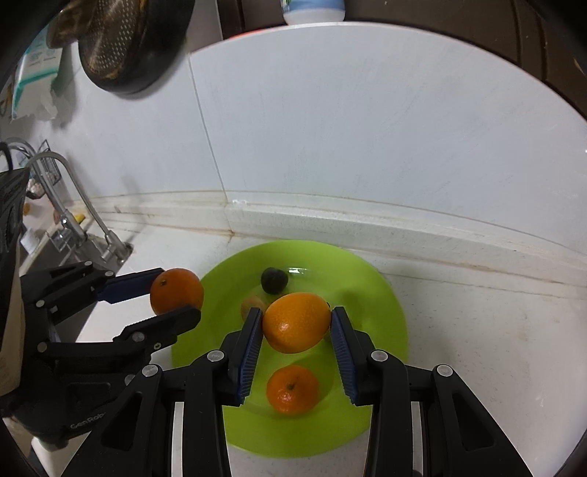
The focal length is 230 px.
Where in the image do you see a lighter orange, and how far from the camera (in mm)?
(296,322), 104 mm

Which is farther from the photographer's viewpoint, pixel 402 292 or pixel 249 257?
pixel 249 257

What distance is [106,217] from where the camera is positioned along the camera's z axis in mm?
400

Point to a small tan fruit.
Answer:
(253, 305)

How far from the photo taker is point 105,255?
284 mm

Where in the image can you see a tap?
(72, 225)

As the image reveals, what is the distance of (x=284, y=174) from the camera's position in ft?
0.777

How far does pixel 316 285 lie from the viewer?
0.231m

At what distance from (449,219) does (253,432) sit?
0.278 meters

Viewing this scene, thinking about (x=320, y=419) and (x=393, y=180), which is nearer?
(x=320, y=419)

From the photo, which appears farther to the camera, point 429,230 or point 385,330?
point 429,230

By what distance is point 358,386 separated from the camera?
0.064 metres

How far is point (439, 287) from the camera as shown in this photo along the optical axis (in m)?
0.216

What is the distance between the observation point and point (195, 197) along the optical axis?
297 mm

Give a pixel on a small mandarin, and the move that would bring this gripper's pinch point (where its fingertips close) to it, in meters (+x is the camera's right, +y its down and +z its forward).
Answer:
(292, 390), offset (-0.004, 0.057, 0.004)

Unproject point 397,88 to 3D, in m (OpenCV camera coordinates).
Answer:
(0.083, -0.135, 0.137)

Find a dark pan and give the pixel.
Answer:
[136, 40]

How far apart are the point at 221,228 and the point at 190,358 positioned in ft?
0.618

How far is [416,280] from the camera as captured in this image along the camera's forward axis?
0.227 meters

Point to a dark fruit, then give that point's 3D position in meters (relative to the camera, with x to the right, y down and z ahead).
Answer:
(274, 280), at (-0.021, 0.027, 0.216)

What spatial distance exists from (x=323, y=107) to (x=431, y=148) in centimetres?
10.6

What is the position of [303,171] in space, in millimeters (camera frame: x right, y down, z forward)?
(7, -85, 227)

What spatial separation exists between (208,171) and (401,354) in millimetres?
290
